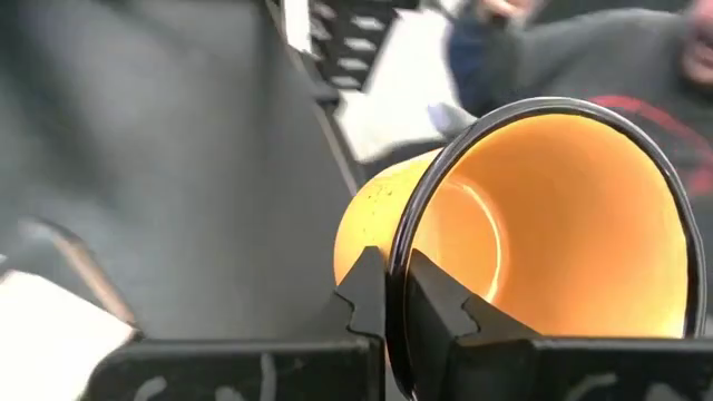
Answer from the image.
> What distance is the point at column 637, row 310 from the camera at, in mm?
The depth is 129mm.
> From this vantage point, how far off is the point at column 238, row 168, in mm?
Approximately 374mm.
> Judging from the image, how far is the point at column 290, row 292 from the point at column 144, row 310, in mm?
roughly 113mm
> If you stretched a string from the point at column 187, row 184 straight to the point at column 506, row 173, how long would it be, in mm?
Close to 300mm.
